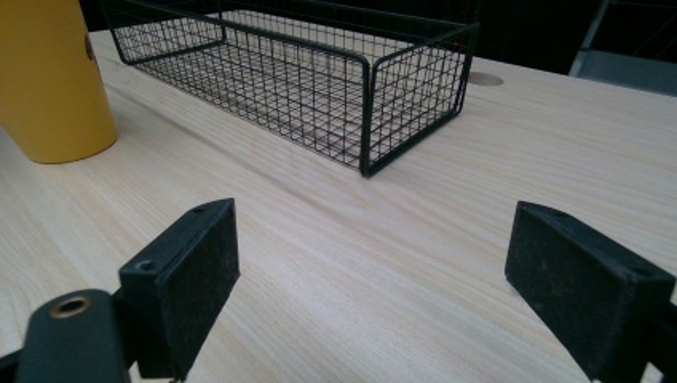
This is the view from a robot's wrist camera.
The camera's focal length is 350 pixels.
Comparing the surface at (315, 286) and the cup at (50, 80), the smaller distance from the camera belongs to the surface at (315, 286).
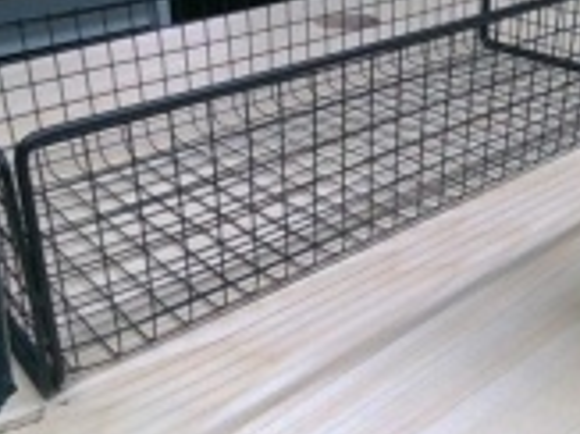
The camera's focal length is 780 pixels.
Comparing the surface at (396, 297) and the basket at (254, 112), the smaller distance from the camera belongs to the surface at (396, 297).
